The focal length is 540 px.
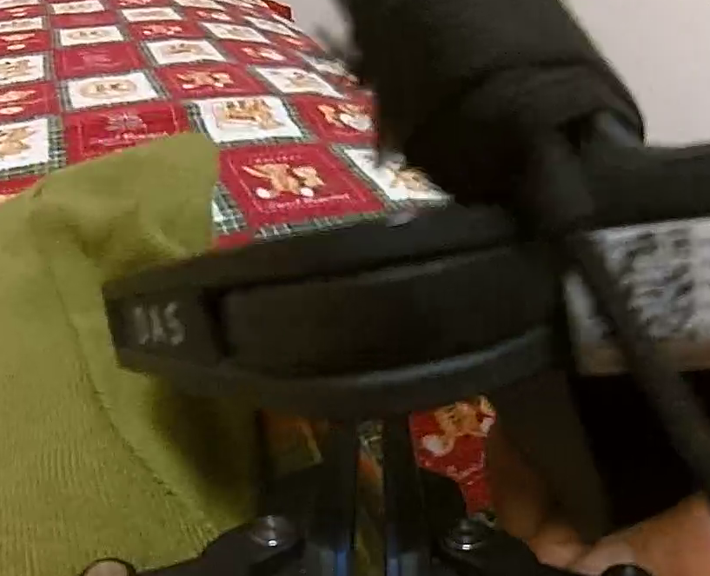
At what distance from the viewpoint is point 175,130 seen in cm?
36.3

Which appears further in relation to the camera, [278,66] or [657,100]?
[657,100]

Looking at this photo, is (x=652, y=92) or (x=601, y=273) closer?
(x=601, y=273)

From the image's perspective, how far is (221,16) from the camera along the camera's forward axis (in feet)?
2.285

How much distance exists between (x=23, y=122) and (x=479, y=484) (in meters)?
0.389

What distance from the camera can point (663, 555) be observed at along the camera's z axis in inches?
2.78

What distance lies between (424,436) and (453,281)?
0.563ft

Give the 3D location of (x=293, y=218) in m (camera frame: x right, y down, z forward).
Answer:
(-0.037, -0.041, 0.312)

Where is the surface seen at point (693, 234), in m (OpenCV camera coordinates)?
(0.033, -0.005, 0.044)

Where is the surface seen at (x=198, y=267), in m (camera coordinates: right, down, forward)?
(-0.020, -0.003, 0.064)

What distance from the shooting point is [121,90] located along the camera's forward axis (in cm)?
41.2

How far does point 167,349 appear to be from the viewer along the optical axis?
0.074 metres

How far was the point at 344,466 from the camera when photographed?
98mm

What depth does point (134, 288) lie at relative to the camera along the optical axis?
0.077 meters

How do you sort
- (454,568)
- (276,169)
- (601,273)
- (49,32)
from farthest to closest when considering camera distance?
(49,32) > (276,169) > (454,568) > (601,273)

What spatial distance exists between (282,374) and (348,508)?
0.134ft

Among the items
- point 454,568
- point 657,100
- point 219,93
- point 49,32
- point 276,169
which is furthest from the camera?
point 657,100

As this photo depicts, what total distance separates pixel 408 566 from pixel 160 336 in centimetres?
5.1

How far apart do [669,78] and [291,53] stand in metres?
0.873

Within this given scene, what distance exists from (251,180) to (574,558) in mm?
299

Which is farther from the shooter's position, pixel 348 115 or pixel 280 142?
pixel 348 115

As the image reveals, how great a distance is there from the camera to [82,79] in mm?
422

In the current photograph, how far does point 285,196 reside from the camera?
33.0 cm
